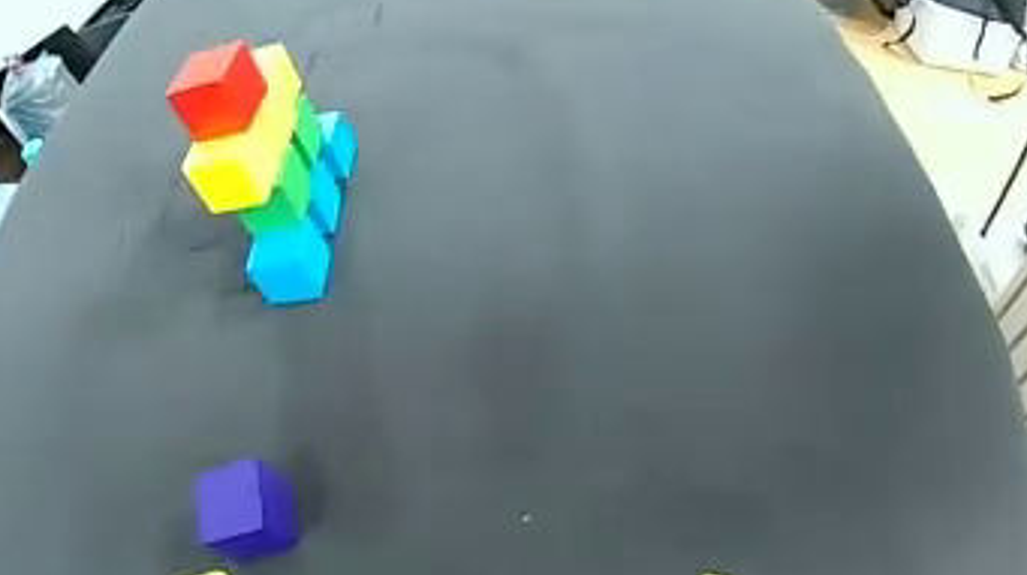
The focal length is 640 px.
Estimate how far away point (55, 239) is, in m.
0.404
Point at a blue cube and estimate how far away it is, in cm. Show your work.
Location: (287, 266)
Endpoints: (248, 261), (329, 261)
Apparent span = 329 - 248 = 81 px
True span: about 4.0 cm
Distance from the camera = focal length * true span / apparent span = 640 * 4.0 / 81 = 31.6 cm
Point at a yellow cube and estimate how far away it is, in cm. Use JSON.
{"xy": [233, 173], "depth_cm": 25.2}
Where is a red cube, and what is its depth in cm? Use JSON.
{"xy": [221, 85], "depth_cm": 23.0}
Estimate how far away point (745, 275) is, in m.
0.269
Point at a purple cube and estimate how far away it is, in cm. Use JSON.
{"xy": [245, 504], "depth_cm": 23.0}
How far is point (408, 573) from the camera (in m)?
0.234
